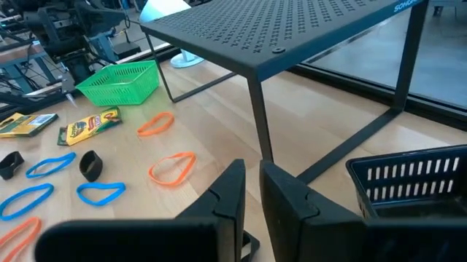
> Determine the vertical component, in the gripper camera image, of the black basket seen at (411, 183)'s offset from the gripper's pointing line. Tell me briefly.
I'd say 6.4 cm down.
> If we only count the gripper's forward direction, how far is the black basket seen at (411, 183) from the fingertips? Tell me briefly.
Still 8.7 cm.
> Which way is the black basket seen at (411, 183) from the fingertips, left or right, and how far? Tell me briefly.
My estimate is 15.0 cm to the right.
